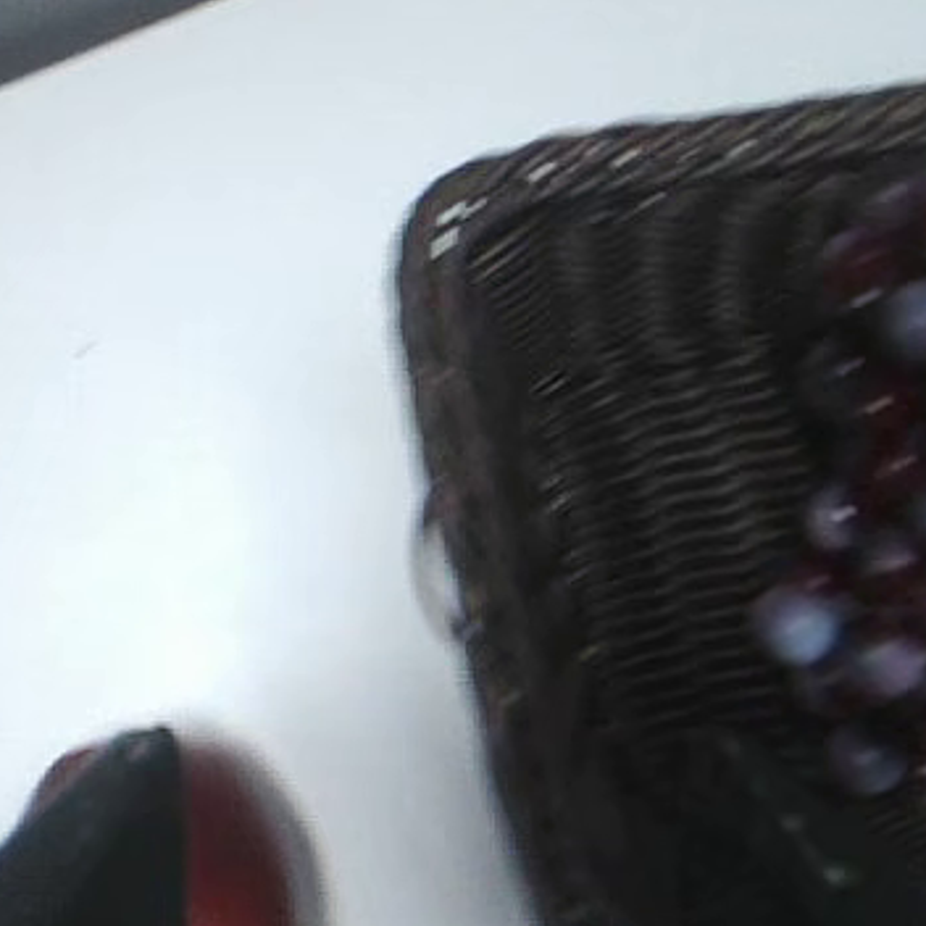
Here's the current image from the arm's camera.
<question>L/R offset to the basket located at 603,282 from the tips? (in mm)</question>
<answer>48 millimetres to the right</answer>
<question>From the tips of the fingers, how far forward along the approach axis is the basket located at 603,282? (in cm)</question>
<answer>24.1 centimetres</answer>
